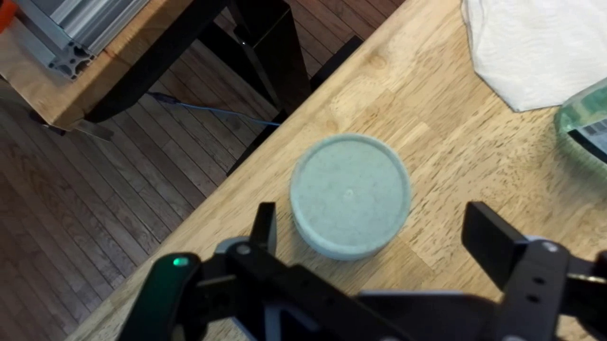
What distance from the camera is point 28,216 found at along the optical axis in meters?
1.347

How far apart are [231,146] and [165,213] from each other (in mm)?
349

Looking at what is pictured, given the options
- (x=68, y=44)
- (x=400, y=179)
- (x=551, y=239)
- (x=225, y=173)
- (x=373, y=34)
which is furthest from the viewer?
(x=225, y=173)

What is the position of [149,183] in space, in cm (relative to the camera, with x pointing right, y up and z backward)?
(-59.1, -3.7, -131.1)

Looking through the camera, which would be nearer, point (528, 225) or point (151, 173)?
point (528, 225)

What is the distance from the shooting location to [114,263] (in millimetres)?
1291

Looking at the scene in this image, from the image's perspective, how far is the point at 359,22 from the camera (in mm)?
1309

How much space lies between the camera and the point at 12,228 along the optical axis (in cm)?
134.6

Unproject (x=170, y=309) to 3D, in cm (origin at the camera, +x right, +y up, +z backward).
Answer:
(-3.4, -3.4, -8.7)

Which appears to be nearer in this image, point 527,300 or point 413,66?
point 527,300

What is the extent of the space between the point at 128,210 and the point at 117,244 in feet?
0.431

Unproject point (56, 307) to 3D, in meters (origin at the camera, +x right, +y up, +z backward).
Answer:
(-0.924, -0.496, -1.288)

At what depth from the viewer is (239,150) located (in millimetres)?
1294

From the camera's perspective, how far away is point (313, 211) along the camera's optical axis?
0.509 ft

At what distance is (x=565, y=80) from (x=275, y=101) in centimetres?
71.9

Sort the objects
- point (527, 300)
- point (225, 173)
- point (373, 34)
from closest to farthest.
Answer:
point (527, 300), point (373, 34), point (225, 173)

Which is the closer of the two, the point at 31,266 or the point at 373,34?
the point at 373,34

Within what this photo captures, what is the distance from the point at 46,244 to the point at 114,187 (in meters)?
0.338

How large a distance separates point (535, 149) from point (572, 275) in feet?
0.641

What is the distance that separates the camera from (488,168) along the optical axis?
0.273 metres

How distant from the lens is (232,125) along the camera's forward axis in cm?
130.0

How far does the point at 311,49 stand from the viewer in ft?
4.325

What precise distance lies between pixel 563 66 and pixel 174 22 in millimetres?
393
